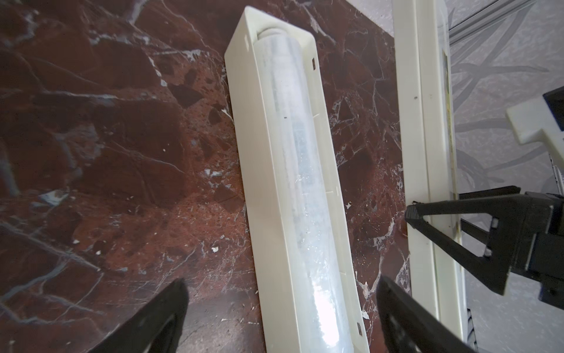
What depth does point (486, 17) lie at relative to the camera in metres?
0.513

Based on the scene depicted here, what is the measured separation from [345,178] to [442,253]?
0.156m

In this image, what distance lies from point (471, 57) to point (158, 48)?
0.770 meters

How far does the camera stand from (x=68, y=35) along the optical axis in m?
0.156

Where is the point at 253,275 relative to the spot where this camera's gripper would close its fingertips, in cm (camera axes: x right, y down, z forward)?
(-3.0, 5.1, 12.0)

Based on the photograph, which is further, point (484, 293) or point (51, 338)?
point (484, 293)

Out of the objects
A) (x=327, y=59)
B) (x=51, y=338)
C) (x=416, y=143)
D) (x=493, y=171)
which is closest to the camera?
(x=51, y=338)

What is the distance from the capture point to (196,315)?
0.586 ft

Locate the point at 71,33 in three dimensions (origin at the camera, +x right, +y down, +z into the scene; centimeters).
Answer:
(-16.8, -10.7, 15.8)

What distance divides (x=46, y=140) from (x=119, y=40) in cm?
9.8

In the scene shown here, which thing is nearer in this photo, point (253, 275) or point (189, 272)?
point (189, 272)

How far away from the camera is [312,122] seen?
19.1 centimetres

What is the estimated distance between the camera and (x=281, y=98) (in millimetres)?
175

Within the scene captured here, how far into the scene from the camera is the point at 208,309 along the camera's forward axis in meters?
0.185

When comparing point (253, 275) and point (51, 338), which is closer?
point (51, 338)

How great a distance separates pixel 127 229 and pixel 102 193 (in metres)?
0.032

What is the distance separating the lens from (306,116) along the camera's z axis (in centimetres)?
18.4

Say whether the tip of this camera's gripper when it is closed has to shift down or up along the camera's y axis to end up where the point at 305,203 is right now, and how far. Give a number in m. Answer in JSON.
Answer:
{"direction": "up", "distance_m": 0.028}

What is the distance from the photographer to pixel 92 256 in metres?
0.146

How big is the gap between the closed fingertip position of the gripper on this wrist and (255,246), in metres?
0.119

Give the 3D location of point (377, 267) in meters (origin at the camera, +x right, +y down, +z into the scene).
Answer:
(0.165, 0.147, 0.339)

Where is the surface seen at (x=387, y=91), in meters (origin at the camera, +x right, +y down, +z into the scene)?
(0.252, -0.186, 0.466)

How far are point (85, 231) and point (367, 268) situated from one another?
35.4cm

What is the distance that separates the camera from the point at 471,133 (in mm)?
554

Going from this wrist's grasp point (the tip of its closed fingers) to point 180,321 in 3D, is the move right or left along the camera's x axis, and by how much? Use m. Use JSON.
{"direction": "left", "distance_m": 0.046}

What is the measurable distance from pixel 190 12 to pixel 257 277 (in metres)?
0.279

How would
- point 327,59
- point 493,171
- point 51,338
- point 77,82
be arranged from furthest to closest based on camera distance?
1. point 493,171
2. point 327,59
3. point 77,82
4. point 51,338
